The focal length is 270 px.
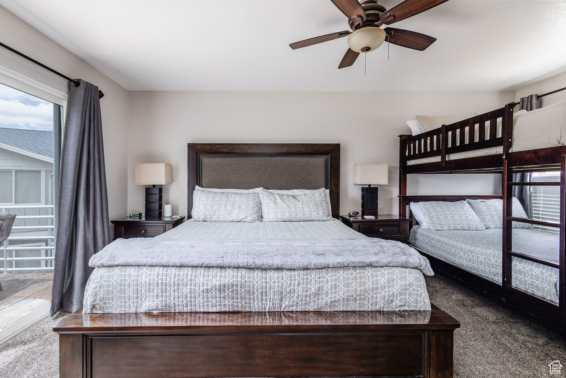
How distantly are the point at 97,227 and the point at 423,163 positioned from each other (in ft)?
11.6

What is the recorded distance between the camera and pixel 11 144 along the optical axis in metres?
2.10

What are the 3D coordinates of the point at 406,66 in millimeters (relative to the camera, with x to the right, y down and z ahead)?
(1315, -1303, 2857)

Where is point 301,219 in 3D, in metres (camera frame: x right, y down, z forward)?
(0.21, 0.35, 3.03)

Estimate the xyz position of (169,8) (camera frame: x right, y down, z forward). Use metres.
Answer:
(-0.81, -1.28, 1.90)

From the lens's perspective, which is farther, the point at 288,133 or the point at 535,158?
the point at 288,133

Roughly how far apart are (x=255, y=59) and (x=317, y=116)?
49.6 inches

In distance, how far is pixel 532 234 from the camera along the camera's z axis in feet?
9.32

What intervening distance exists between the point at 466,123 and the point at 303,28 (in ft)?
5.64

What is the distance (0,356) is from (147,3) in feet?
8.27

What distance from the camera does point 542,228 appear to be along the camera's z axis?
331 cm

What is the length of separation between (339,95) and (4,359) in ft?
13.0

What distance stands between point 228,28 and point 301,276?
1970 millimetres

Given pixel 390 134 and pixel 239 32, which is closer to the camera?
pixel 239 32

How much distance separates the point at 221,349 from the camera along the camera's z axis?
1331 mm

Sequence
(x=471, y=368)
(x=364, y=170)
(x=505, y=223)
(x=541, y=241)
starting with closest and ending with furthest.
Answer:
(x=471, y=368) < (x=505, y=223) < (x=541, y=241) < (x=364, y=170)

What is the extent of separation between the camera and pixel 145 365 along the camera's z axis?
1320 millimetres

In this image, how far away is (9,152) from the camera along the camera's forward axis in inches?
82.0

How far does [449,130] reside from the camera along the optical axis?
2707 millimetres

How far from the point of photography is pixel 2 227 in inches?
79.1

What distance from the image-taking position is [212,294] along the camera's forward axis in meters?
1.43

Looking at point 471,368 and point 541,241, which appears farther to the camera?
point 541,241

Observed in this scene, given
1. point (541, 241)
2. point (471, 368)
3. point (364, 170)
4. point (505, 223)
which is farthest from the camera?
point (364, 170)
